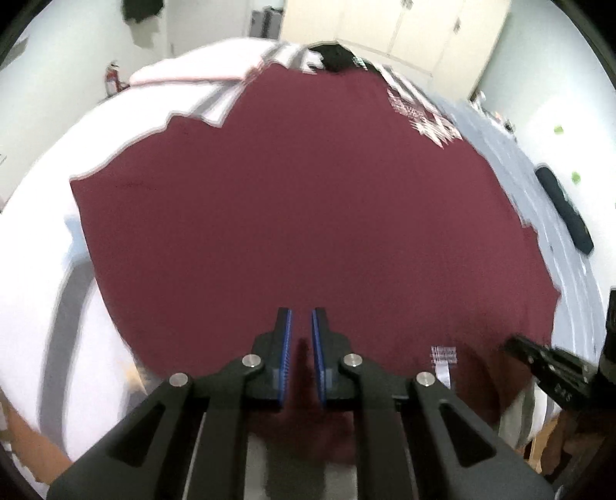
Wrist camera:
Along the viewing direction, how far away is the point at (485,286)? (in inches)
8.7 in
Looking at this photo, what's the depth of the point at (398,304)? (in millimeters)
185 mm
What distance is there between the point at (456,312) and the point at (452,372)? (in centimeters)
6.2 cm
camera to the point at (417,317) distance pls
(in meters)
0.182 m
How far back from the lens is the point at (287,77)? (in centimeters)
43.5 cm
